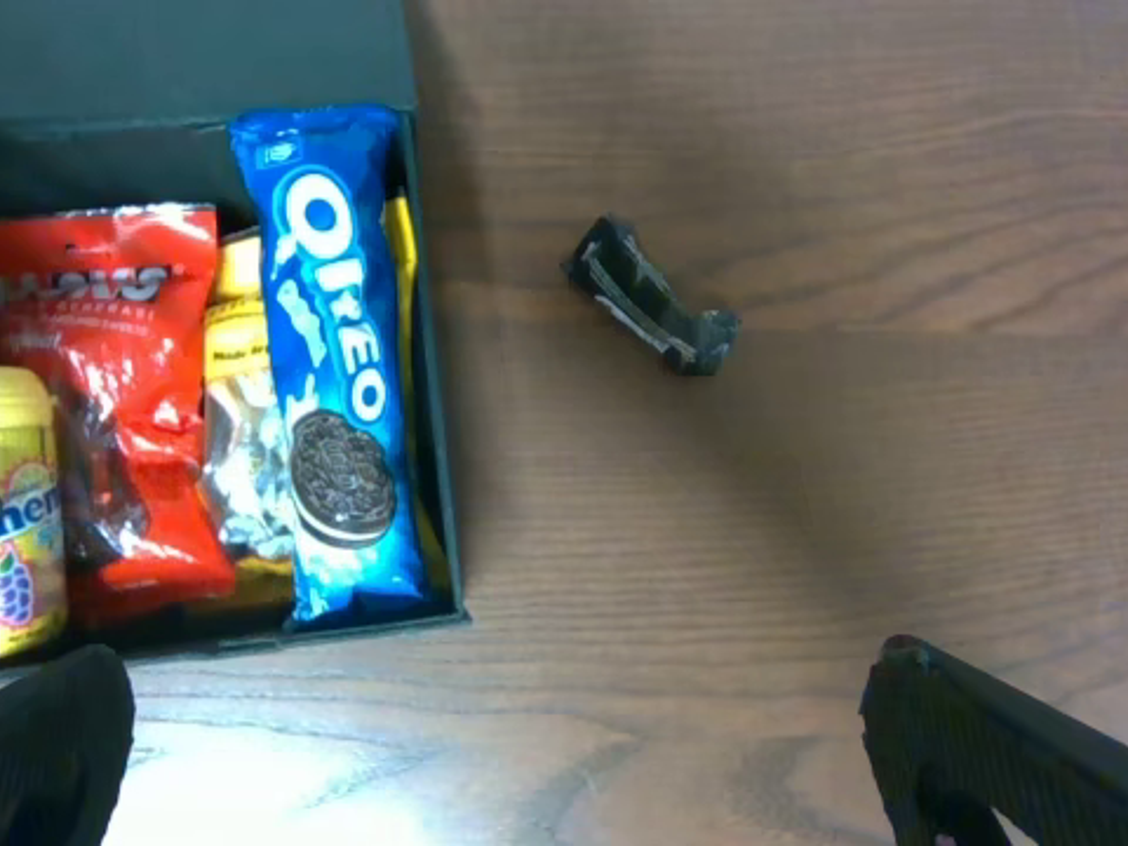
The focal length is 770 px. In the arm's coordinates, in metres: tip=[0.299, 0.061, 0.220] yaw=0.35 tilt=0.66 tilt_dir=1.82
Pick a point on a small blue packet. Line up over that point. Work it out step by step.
Small blue packet: at (313, 153)
Going straight down, the gripper lands at: (453, 636)
Error right in the image ≈ -0.051 m
Error up in the image ≈ 0.157 m
Image right, in the arm's axes = (cos(yaw), sin(yaw)) = (cos(0.35), sin(0.35)) = (0.939, 0.343)
Image up, in the arm's axes = (-sin(yaw), cos(yaw)) = (-0.343, 0.939)
Move = error right · image right + error up · image up = -0.051 · (0.939, 0.343) + 0.157 · (-0.343, 0.939) = (-0.102, 0.130) m
New position = tip + move = (0.299, 0.061) + (-0.102, 0.130) = (0.197, 0.191) m
Distance to move = √((-0.102)² + 0.130²) = 0.165 m
Lined up before moving (within 0.02 m)? 0.165 ≥ 0.02, so no
